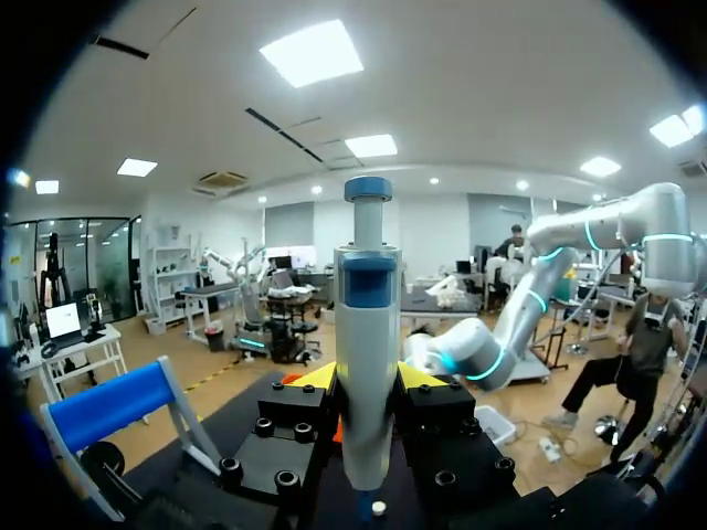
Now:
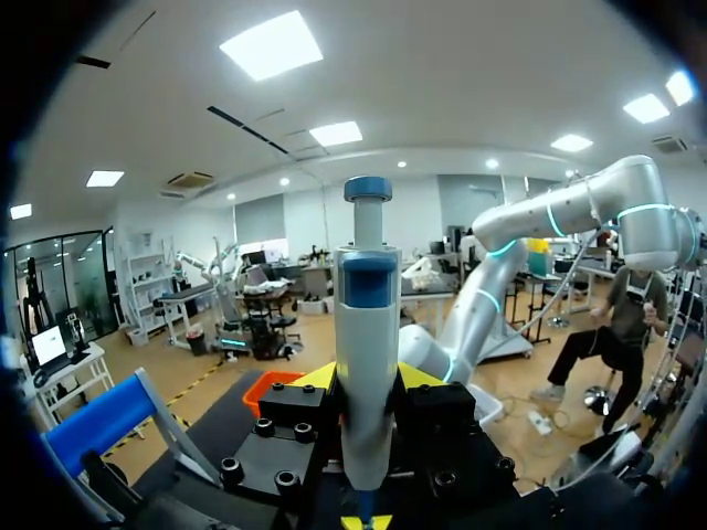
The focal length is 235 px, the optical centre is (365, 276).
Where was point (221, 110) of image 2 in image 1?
[258, 113]
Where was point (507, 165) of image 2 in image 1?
[537, 187]
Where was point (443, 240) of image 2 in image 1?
[470, 259]
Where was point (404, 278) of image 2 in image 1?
[429, 295]
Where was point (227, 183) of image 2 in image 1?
[259, 186]
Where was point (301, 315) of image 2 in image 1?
[322, 323]
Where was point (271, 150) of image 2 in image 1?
[305, 157]
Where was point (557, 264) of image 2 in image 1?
[580, 290]
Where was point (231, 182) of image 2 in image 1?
[263, 185]
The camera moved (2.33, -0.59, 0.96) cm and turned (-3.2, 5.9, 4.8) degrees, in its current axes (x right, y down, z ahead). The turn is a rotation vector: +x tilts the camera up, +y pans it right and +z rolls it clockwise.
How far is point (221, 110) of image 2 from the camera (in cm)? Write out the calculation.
Match in image 1: (258, 113)
Lens distortion: too large to triangulate
Depth by eye ≈ 151.8 cm
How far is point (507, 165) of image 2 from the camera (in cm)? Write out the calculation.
Match in image 1: (537, 187)
Lens distortion: too large to triangulate
Depth by eye ≈ 374.1 cm
